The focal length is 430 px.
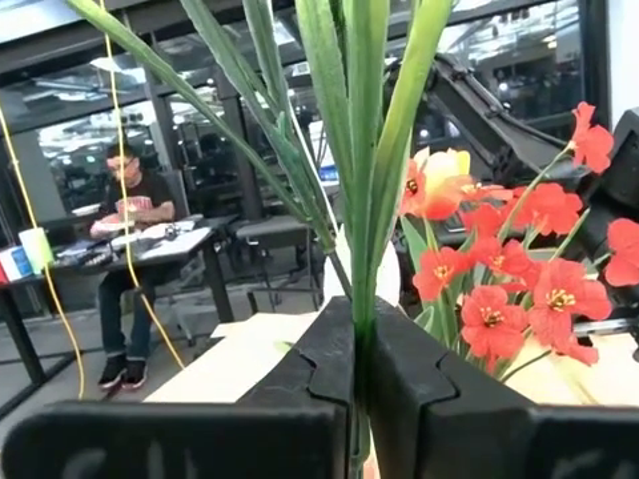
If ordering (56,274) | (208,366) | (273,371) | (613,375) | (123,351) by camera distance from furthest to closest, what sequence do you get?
1. (123,351)
2. (56,274)
3. (613,375)
4. (208,366)
5. (273,371)

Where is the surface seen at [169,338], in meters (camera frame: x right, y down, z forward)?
(-1.010, 0.667, 2.847)

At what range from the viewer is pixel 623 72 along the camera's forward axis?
307.3cm

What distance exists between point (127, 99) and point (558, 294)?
12.603 feet

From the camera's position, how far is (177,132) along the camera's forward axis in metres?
3.408

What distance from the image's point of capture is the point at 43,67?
336.5cm

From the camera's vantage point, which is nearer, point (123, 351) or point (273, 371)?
point (273, 371)

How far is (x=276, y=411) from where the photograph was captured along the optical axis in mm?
35

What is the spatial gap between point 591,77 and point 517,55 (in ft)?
1.863

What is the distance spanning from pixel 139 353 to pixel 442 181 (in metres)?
2.611

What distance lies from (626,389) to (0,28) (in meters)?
4.236

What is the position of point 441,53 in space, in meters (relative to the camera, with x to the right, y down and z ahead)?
(0.138, -0.212, 0.498)

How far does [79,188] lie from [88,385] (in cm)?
176.6

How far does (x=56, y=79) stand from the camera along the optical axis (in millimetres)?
3437

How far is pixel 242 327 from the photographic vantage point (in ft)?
1.704

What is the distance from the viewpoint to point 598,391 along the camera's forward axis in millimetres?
511

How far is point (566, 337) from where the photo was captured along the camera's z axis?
0.639 ft

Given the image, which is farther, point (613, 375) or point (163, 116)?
point (163, 116)

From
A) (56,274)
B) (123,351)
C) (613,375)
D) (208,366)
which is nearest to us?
(208,366)

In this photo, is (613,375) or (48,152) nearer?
(613,375)

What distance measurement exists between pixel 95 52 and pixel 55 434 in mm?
4057

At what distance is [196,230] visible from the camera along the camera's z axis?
2.277 m

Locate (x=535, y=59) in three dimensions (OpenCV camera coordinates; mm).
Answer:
(1716, -1435, 3484)
